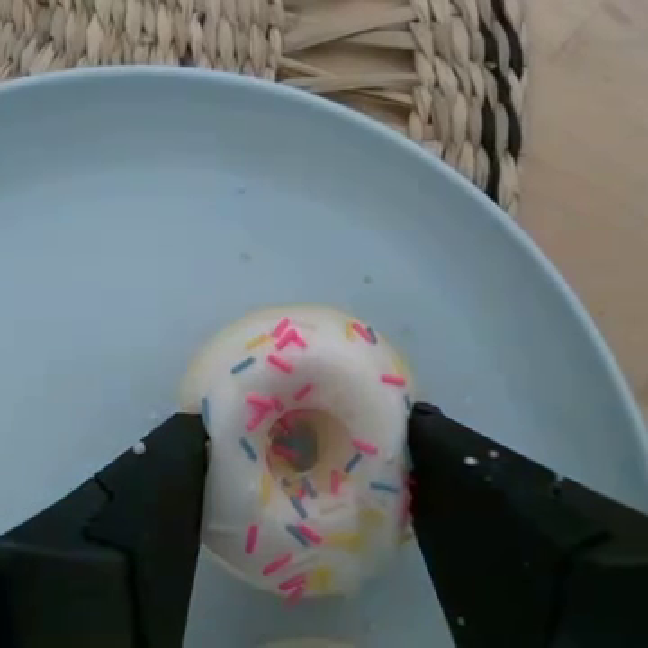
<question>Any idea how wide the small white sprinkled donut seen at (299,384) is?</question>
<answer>0.032 metres</answer>
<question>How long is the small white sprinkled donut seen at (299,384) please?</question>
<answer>0.047 metres</answer>
